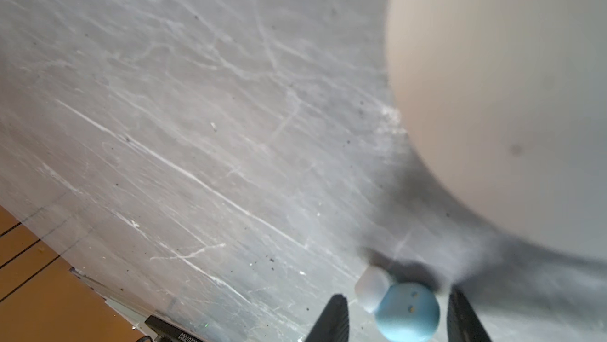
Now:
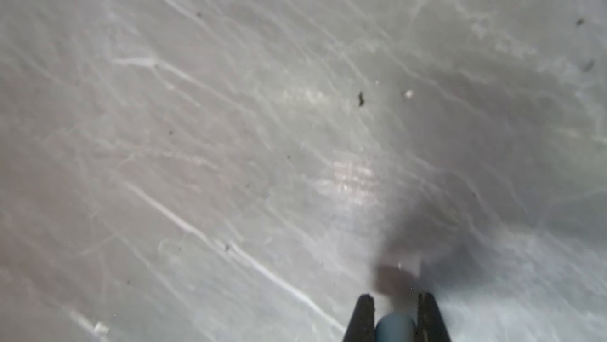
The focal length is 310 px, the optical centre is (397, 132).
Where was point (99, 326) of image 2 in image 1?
[134, 223]
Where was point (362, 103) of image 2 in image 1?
out of view
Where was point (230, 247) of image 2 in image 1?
[129, 139]
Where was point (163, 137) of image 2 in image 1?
[37, 49]
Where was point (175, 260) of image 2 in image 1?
[119, 159]
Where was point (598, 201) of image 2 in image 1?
out of view
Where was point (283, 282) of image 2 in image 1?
[172, 164]
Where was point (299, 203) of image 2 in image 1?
[125, 81]
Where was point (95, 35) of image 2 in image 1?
out of view
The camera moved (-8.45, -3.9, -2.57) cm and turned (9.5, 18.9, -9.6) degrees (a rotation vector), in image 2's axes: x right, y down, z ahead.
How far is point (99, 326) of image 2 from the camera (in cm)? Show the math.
Match in image 1: (134, 223)
Lens distortion: small, but non-square pixels can throw off triangulation
Depth: about 14.4 cm
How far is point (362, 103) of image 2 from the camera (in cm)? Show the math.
Match in image 1: out of view, so can't triangulate
Depth: about 8.0 cm
